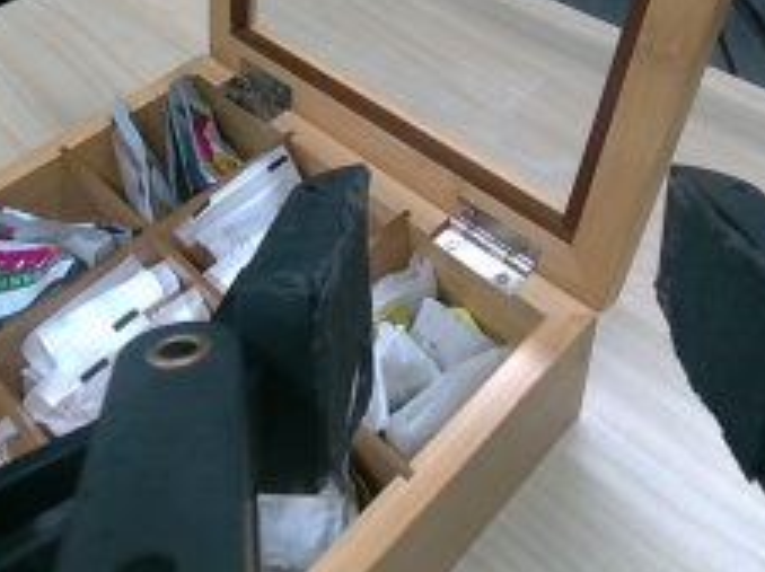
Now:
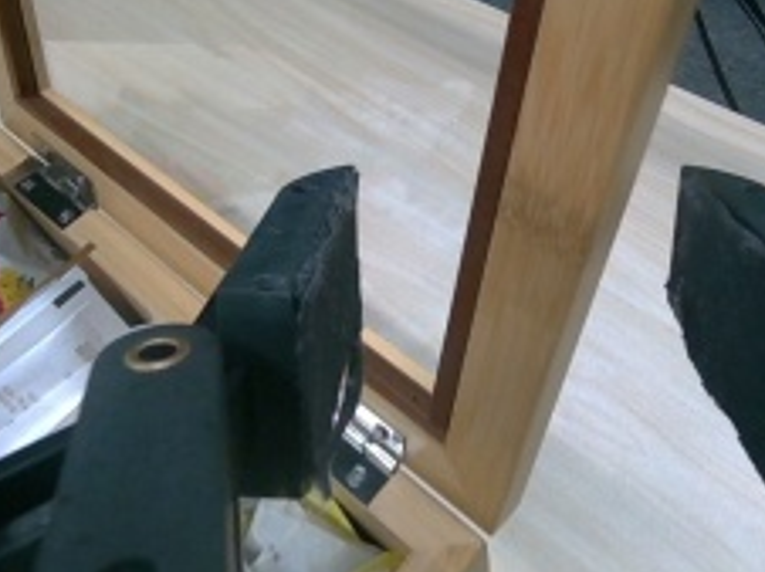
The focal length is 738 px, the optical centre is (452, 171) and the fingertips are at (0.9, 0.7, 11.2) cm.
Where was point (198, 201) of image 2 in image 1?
[382, 99]
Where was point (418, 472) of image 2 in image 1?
[546, 276]
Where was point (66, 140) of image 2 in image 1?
[272, 59]
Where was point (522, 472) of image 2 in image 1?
[627, 260]
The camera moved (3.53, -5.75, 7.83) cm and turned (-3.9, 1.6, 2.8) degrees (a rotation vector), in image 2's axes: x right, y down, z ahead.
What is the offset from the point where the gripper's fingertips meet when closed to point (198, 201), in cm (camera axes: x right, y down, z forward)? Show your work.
In image 1: (382, 99)
Lens distortion: small
Corrected for the turn = (382, 99) rotated by (3.9, -1.6, -2.8) degrees = (356, 52)
Disparity in x = 356 - 198 = 158 px
Pixels from centre = 356 - 452 = -96 px
Depth = (focal length × move right - pixels from centre × move ahead) / disparity = (738 × 3.53 - (-96) × 7.83) / 158 = (2605.14 - (-751.68)) / 158 = 3356.82 / 158 = 21.2 cm
Right of the camera = (x - centre x) × depth / focal length = (198 - 452) × 21.2 / 738 = -7.3 cm
Down from the camera = (y - centre y) × depth / focal length = (201 - 171) × 21.2 / 738 = 0.9 cm
Offset = (right, down, depth) - fingertips = (-7.3, 0.9, 21.2) - (0.9, 0.7, 11.2) = (-8.2, 0.2, 10.0) cm
Would the fingertips close on that exact spot? no
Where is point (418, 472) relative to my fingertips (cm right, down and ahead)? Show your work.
In image 1: (546, 276)
Lens distortion: small
Corrected for the turn = (546, 276) rotated by (3.9, -1.6, -2.8) degrees = (528, 221)
Disparity in y = 221 - 472 = -251 px
Pixels from centre = 221 - 171 = 50 px
Depth = (focal length × move down - pixels from centre × move ahead) / disparity = (738 × (-5.75) - 50 × 7.83) / (-251) = (-4243.5 - 391.5) / (-251) = -4635 / (-251) = 18.5 cm
Right of the camera = (x - centre x) × depth / focal length = (418 - 452) × 18.5 / 738 = -0.9 cm
Down from the camera = (y - centre y) × depth / focal length = (472 - 171) × 18.5 / 738 = 7.5 cm
Offset = (right, down, depth) - fingertips = (-0.9, 7.5, 18.5) - (0.9, 0.7, 11.2) = (-1.8, 6.8, 7.3) cm
Would the fingertips close on that exact spot? no
